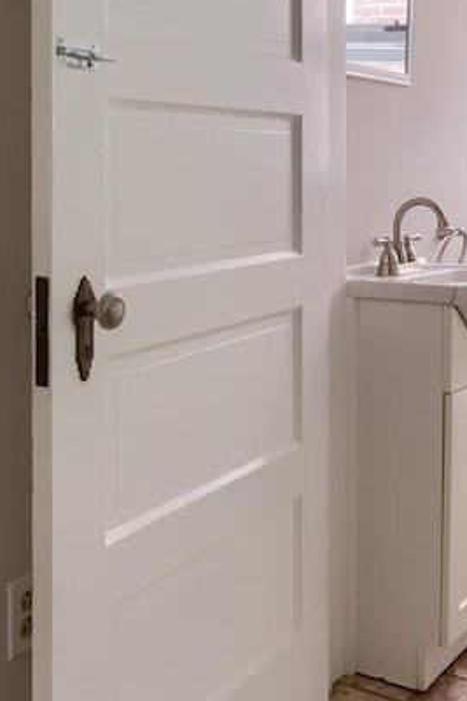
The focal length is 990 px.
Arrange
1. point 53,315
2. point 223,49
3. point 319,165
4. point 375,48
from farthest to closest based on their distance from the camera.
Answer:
point 375,48 > point 319,165 > point 223,49 > point 53,315

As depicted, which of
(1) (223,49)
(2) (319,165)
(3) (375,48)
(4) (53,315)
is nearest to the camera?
(4) (53,315)

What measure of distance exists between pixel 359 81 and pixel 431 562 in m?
1.15

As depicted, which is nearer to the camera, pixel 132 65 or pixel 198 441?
pixel 132 65

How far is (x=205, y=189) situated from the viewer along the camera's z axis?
1.64 meters

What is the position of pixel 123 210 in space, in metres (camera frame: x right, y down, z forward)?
(-0.16, -0.21, 1.47)

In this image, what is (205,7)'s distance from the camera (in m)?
1.59

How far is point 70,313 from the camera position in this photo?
139cm

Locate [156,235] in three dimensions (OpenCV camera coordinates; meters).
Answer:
(-0.12, -0.18, 1.54)

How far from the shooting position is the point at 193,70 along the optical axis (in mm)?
1565

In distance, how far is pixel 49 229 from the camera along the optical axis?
1339 mm

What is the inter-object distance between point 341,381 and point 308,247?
1.24ft

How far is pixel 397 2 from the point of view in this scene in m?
2.55

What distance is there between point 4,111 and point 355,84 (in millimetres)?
1174

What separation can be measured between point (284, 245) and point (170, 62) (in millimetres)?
502

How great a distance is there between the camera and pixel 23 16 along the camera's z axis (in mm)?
1476

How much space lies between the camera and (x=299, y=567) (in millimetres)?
2025

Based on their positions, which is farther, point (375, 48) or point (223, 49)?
point (375, 48)

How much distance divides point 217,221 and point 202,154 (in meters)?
0.12

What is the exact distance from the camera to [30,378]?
1.57m

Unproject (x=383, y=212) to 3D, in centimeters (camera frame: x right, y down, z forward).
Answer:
(40, -37, 257)

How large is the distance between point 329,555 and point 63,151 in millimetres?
1215

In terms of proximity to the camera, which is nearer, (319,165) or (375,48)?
(319,165)
